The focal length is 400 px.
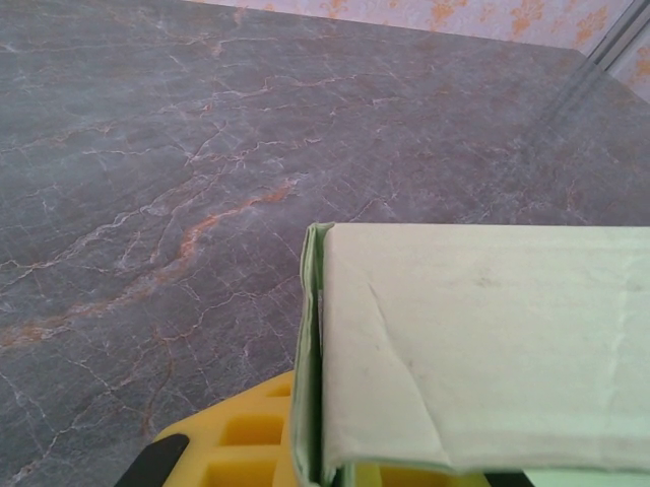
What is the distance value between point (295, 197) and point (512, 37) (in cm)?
49.8

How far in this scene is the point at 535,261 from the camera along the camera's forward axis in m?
0.061

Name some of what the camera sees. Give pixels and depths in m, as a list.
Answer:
- box (477,345): 0.054 m

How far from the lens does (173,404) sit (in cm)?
15.4

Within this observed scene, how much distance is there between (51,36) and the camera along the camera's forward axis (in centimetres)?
27.5

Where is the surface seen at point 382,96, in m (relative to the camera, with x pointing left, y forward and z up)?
(-0.055, 0.351, 0.130)

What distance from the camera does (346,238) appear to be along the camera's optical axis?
2.51 inches

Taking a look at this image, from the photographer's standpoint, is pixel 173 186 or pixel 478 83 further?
pixel 478 83

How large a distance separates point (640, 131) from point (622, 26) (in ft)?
0.795

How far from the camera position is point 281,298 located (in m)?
0.196

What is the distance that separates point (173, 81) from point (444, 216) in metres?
0.212

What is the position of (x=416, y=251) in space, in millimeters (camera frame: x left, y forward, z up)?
(-15, 63, -1)

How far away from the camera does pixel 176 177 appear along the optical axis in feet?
0.741

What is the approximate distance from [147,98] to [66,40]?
8.0 centimetres

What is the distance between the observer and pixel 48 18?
0.939 ft

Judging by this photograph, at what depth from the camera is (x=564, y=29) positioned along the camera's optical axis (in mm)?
583

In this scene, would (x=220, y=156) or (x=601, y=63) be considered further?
(x=601, y=63)

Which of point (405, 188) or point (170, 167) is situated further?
point (405, 188)
